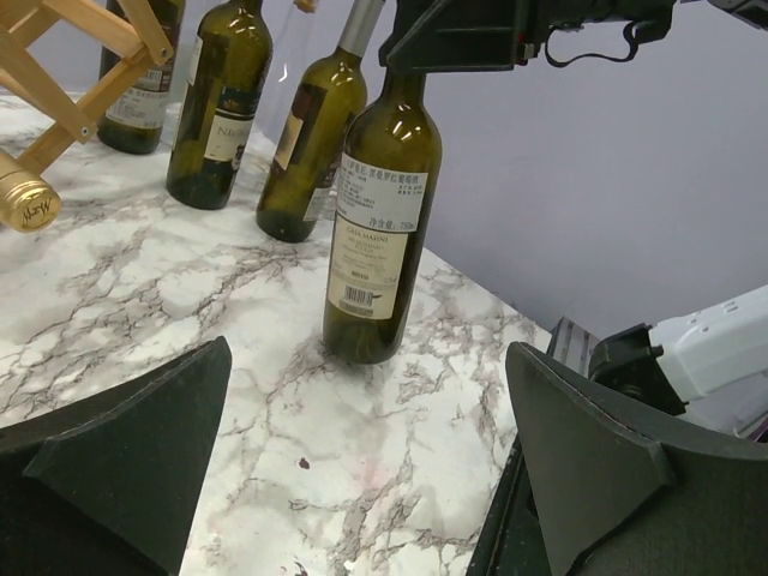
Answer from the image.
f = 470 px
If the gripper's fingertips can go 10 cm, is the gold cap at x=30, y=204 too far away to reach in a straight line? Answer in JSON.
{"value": true}
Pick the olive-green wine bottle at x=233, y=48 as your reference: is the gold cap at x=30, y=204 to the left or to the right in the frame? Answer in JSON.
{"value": "left"}
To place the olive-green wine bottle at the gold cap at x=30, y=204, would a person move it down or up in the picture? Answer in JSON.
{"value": "down"}
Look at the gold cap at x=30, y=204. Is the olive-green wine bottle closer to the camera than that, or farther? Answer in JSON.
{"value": "farther"}
